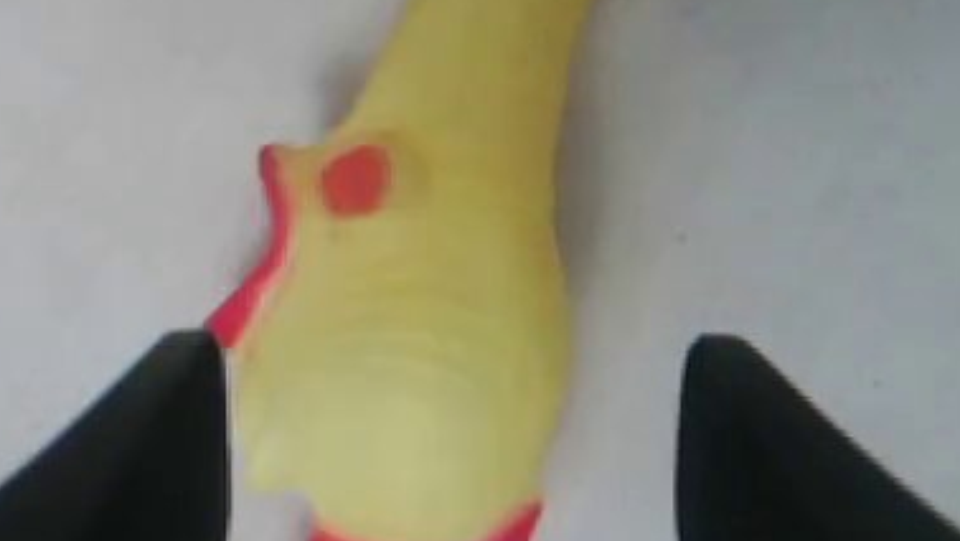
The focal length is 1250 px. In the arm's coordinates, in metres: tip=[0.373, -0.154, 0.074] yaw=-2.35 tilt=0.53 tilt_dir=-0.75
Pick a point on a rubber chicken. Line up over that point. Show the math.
Rubber chicken: pixel (400, 328)
Where the gripper would land: (464, 388)
Gap right in the image ≈ -0.008 m
Gap up in the image ≈ 0.009 m
Image right, in the arm's axes = (cos(yaw), sin(yaw)) = (cos(-2.35), sin(-2.35)) = (-0.703, -0.711)
Image up, in the arm's axes = (-sin(yaw), cos(yaw)) = (0.711, -0.703)
Move = gap right · image right + gap up · image up = -0.008 · (-0.703, -0.711) + 0.009 · (0.711, -0.703) = (0.012, -0.001) m
New position = tip + move = (0.373, -0.154) + (0.012, -0.001) = (0.385, -0.155) m
Distance to move = √(0.012² + (-0.001)²) = 0.012 m
Already lined up (within 0.02 m)? 0.012 < 0.02, so yes
